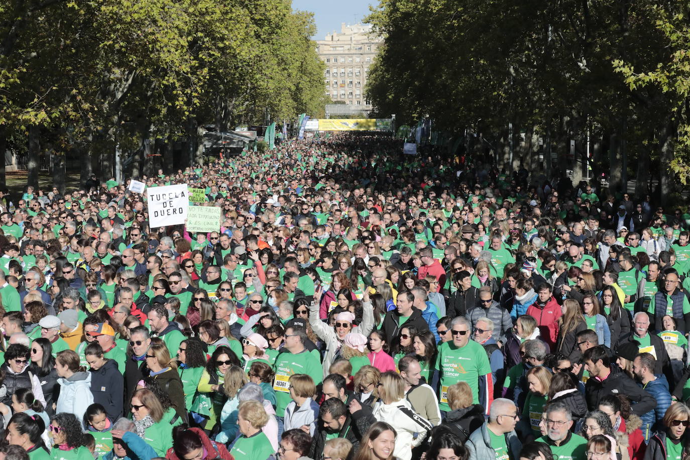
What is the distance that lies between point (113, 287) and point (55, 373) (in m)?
3.93

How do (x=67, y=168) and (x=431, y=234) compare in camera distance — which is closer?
(x=431, y=234)

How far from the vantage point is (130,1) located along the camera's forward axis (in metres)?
25.4

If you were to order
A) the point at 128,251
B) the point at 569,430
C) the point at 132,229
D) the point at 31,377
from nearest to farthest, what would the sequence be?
the point at 569,430 < the point at 31,377 < the point at 128,251 < the point at 132,229

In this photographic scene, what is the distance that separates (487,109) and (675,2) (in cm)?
1858

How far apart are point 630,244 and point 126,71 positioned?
2373 cm

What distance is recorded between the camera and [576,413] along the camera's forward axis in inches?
254

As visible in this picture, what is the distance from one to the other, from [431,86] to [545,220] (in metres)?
29.8

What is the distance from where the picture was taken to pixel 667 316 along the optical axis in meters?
8.71

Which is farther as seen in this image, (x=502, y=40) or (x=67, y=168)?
(x=67, y=168)

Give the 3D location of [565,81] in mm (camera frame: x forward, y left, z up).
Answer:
(25578, -6506, 4385)

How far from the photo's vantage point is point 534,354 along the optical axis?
286 inches

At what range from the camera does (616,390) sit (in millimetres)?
6836

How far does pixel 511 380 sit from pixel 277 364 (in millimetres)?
2086

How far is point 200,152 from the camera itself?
50125mm

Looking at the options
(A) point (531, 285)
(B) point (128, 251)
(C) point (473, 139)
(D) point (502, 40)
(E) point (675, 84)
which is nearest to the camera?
(A) point (531, 285)

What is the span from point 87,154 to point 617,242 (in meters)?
23.9

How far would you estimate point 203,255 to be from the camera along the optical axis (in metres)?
13.6

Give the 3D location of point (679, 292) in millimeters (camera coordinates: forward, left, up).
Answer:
(10117, -3912, -731)

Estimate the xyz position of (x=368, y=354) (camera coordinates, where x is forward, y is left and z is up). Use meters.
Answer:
(7.66, -0.21, -1.10)

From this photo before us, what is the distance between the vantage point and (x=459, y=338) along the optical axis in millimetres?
7535

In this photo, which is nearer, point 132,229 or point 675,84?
point 132,229

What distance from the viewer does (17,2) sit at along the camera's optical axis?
2270 centimetres
